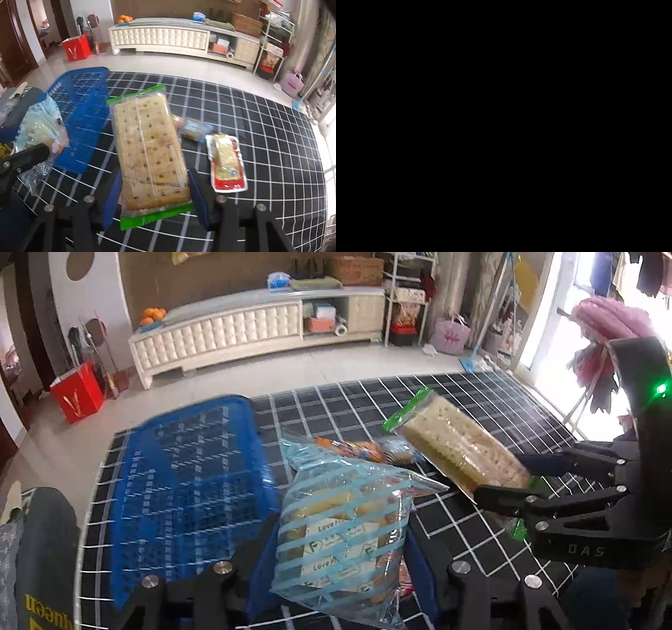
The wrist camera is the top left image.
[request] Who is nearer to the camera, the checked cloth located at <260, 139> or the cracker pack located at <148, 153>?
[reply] The cracker pack
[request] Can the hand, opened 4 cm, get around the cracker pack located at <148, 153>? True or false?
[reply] False
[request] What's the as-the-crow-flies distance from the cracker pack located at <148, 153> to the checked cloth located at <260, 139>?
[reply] About 366 mm
